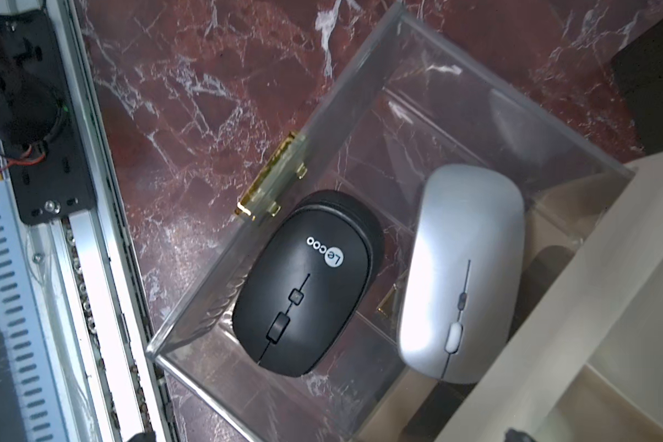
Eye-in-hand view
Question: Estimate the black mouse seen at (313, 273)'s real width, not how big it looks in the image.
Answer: 0.056 meters.

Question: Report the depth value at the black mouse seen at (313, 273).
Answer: 0.189 meters.

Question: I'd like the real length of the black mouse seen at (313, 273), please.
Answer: 0.097 meters.

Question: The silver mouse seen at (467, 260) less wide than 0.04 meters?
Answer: No.

